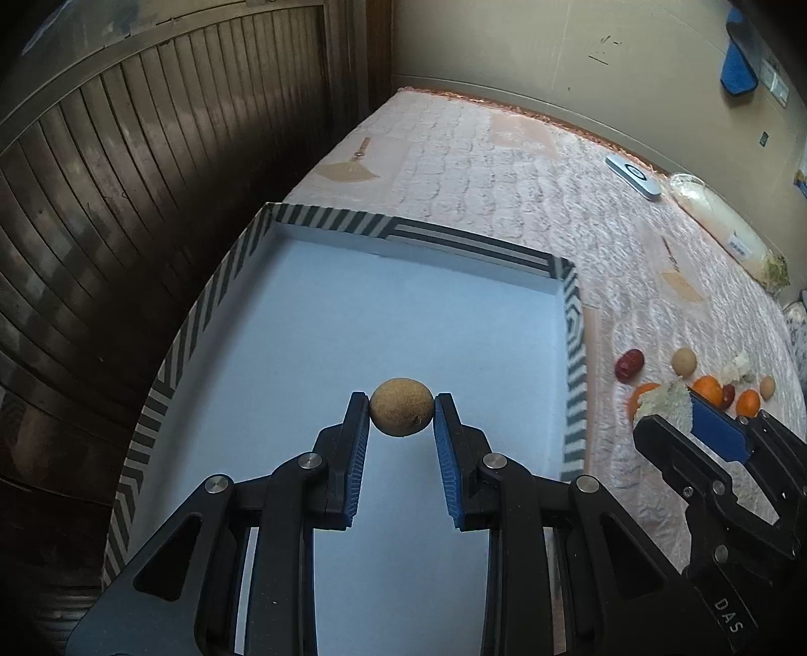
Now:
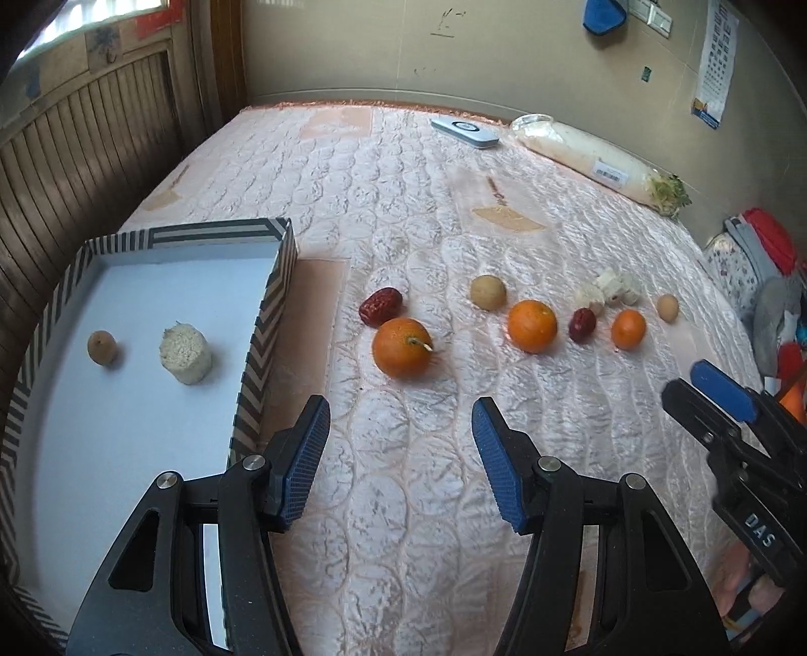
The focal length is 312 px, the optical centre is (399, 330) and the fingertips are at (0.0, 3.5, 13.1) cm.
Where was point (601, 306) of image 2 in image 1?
[737, 383]
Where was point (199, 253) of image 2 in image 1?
[449, 262]
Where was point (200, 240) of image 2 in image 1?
[459, 250]
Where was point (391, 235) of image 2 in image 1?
[620, 291]
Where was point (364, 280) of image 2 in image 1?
[610, 333]
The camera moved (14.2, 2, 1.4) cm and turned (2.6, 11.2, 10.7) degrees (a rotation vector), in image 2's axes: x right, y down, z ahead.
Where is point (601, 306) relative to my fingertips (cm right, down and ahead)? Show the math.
In image 1: (737, 383)
Lens distortion: too large to triangulate
Estimated depth ≈ 21.0 cm
Right of the camera ≈ 16.1 cm
Down from the camera ≈ -1.9 cm
Offset = (right, down, depth) − fingertips = (16.1, -1.9, 21.0) − (0.0, 3.5, 13.1) = (16.1, -5.4, 7.9) cm
Would the fingertips close on that exact spot? no
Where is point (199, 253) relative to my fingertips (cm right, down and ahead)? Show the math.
In image 1: (449, 262)
Lens distortion: too large to triangulate
Estimated depth ≈ 20.2 cm
Right of the camera ≈ -15.5 cm
Down from the camera ≈ -6.0 cm
Offset = (right, down, depth) − fingertips = (-15.5, -6.0, 20.2) − (0.0, 3.5, 13.1) = (-15.5, -9.5, 7.1) cm
Would the fingertips close on that exact spot? no
